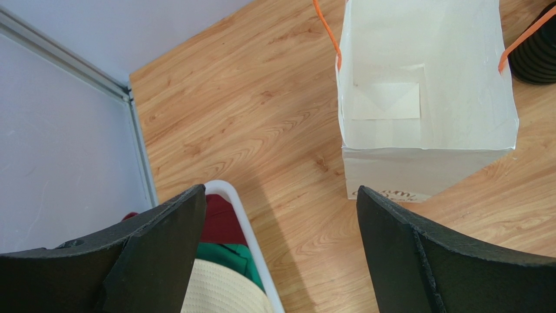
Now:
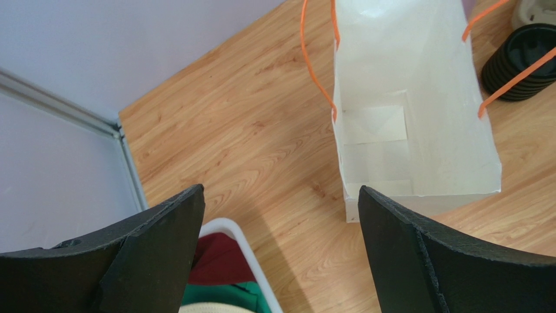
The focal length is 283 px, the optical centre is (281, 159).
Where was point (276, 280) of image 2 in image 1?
[270, 251]
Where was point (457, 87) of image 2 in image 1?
[478, 45]
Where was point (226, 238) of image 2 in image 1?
[222, 201]
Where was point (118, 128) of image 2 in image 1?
[128, 91]
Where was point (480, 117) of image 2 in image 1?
[501, 71]
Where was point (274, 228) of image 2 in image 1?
[273, 199]
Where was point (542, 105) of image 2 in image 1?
out of view
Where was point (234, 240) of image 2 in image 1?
[230, 203]
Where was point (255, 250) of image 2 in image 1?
[251, 220]
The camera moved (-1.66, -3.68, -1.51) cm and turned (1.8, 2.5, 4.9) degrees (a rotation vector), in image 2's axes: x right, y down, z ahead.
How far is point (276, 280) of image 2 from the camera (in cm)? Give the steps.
In image 1: (270, 251)
Lens distortion: small
Without the rotation = (270, 251) rotated by (-1.8, -2.5, -4.9) degrees = (266, 262)
Shift in y = 262 - 280 = -18 px
Pixels from centre = 262 - 159 = 103 px
Depth = (focal length * move down - pixels from centre * move ahead) / shift = (283 * (-3.68) - 103 * (-1.51)) / (-18) = (-1041.44 - (-155.53)) / (-18) = -885.91 / (-18) = 49.2 cm
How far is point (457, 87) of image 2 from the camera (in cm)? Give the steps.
In image 1: (478, 45)
Lens distortion: small
Without the rotation = (478, 45) rotated by (-1.8, -2.5, -4.9) degrees = (448, 43)
Shift in y = 43 - 87 = -44 px
Pixels from centre = 43 - 159 = -116 px
Depth = (focal length * move down - pixels from centre * move ahead) / shift = (283 * (-3.68) - (-116) * (-1.51)) / (-44) = (-1041.44 - 175.16) / (-44) = -1216.6 / (-44) = 27.6 cm
